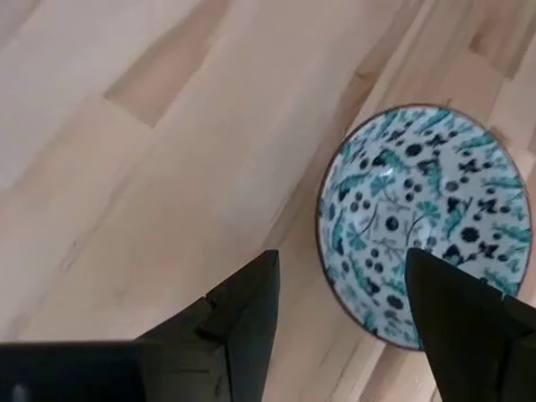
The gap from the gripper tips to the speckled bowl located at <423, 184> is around 133 millimeters.
